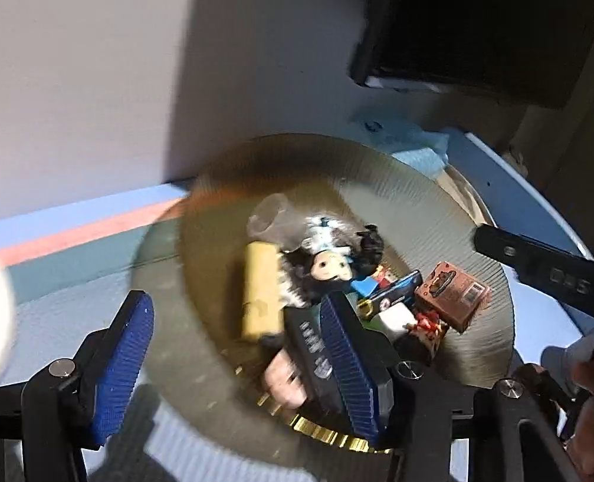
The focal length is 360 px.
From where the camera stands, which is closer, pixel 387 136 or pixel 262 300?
pixel 262 300

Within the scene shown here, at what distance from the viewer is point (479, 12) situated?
247mm

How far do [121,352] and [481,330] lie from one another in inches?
10.68

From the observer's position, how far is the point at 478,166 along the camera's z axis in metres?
0.492

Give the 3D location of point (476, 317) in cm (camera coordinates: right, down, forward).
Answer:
(15.4, 6.7, 27.8)

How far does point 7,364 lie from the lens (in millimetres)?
168

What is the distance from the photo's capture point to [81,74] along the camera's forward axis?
204 millimetres

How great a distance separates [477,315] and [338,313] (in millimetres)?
225

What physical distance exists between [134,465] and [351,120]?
42.3 cm

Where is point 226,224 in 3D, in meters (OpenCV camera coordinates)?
(-0.054, -0.012, 0.278)

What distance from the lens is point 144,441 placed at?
7.03 inches

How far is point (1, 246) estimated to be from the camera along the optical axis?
0.222 m

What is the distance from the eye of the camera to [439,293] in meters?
0.288

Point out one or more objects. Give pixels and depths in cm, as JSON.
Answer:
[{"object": "orange box", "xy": [452, 294], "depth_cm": 28.0}, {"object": "yellow battery", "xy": [260, 290], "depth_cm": 24.1}, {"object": "ribbed golden bowl", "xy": [443, 200], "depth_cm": 33.3}]

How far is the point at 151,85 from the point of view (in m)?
0.248

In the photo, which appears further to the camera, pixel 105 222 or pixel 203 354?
pixel 105 222

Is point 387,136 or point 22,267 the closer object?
point 22,267

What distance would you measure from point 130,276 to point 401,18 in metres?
0.267
